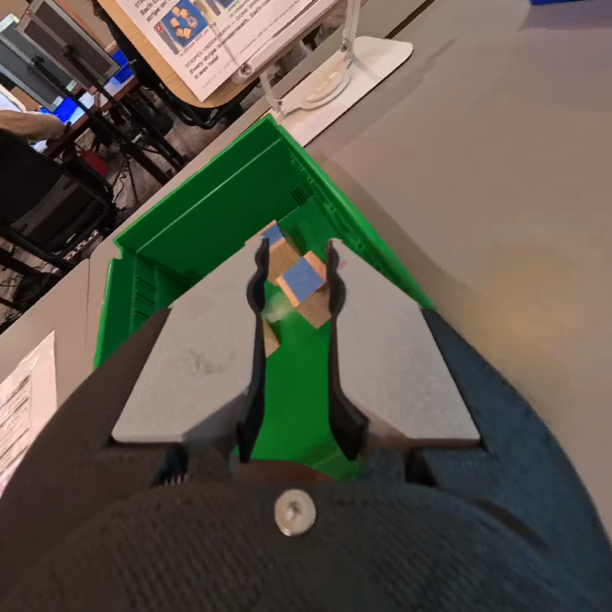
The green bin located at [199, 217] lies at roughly 0.36 metres from the camera.
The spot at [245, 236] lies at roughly 0.39 metres from the camera.
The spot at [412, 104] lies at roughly 0.37 metres from the camera.
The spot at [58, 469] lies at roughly 0.06 metres from the camera.
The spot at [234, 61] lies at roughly 0.33 metres from the camera.
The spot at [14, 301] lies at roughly 2.40 metres from the camera.
